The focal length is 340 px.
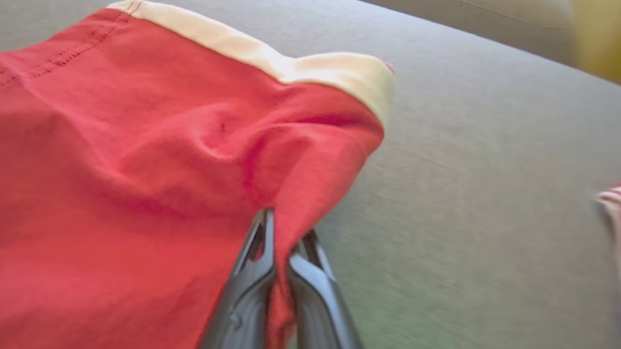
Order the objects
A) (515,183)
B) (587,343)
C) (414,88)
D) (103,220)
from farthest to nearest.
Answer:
(414,88), (515,183), (587,343), (103,220)

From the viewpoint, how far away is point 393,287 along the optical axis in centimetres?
14.4

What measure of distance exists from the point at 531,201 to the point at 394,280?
95mm

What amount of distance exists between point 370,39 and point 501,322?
0.741 ft

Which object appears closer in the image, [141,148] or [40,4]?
[141,148]

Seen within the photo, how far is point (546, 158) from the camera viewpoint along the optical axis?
216mm

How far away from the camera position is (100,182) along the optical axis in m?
0.110

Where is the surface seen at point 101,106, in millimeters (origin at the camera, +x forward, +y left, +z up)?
(128, 82, 27)

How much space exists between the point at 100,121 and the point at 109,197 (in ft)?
0.109

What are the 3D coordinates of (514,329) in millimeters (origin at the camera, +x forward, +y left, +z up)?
(141, -81, -62)

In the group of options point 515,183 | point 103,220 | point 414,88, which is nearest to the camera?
point 103,220

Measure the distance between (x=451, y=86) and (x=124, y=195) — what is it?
22.7cm

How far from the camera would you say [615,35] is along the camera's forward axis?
49.2 cm

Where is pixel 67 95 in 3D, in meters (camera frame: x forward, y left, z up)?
(0.126, 0.095, 0.031)

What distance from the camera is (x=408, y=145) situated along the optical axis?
201 millimetres

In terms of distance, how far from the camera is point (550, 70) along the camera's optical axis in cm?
30.7

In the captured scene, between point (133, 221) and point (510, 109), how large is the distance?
24.7cm

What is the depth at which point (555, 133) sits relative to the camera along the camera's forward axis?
9.38 inches

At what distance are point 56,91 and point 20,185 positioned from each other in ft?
0.134

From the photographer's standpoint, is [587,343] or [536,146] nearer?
[587,343]

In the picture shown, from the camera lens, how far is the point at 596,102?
0.284 metres

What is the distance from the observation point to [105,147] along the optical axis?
4.62 inches

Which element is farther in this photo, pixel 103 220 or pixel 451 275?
pixel 451 275
